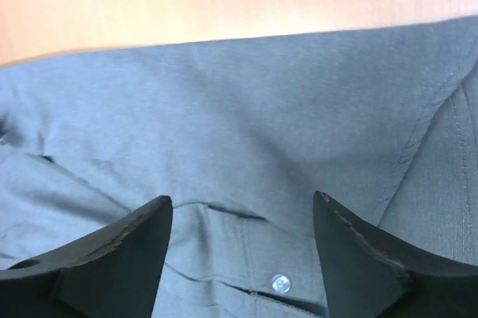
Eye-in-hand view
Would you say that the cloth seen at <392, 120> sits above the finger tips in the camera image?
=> yes
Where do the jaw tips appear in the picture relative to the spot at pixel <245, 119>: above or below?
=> below
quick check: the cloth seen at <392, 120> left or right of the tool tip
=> right
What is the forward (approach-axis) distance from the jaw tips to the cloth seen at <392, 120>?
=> 0.032 m
